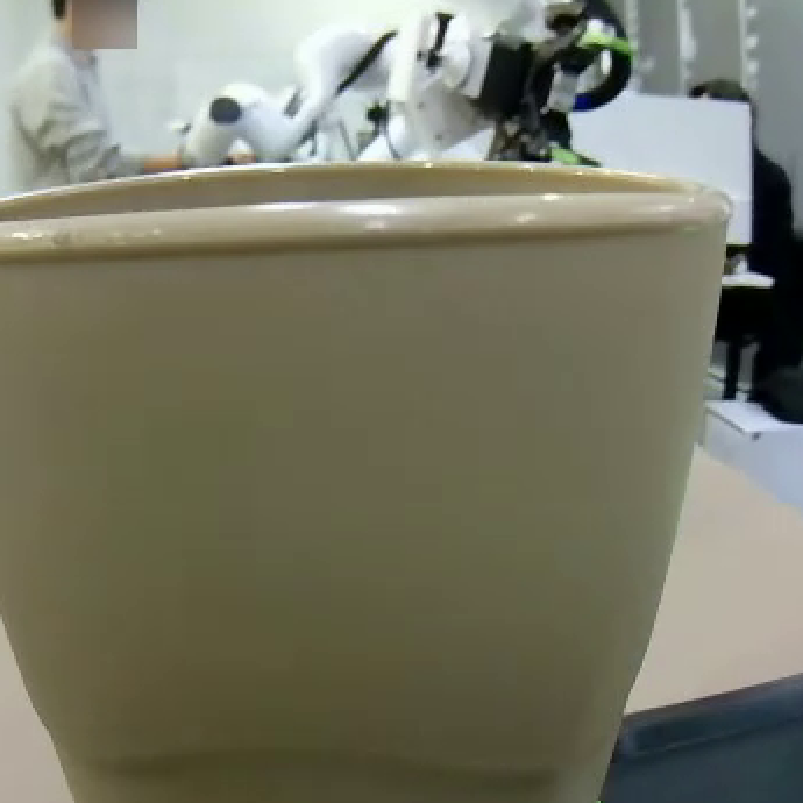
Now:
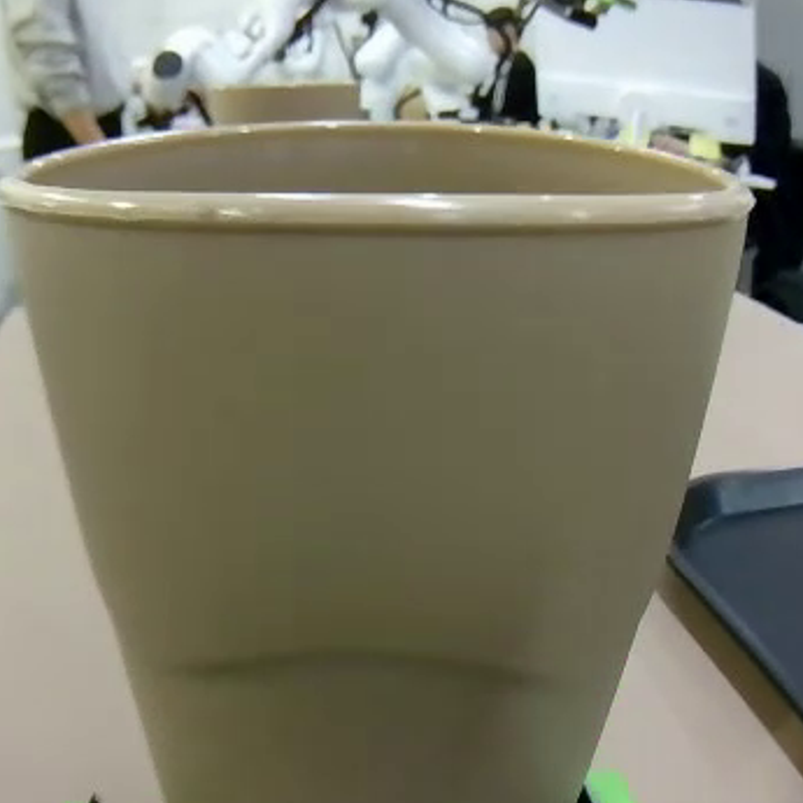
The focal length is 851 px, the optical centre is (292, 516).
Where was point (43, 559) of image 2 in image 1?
out of view
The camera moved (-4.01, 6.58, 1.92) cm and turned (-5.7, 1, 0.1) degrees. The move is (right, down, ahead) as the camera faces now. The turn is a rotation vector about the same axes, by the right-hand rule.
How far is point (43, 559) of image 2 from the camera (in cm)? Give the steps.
Match in image 1: out of view, so can't triangulate
Depth ≈ 31.1 cm
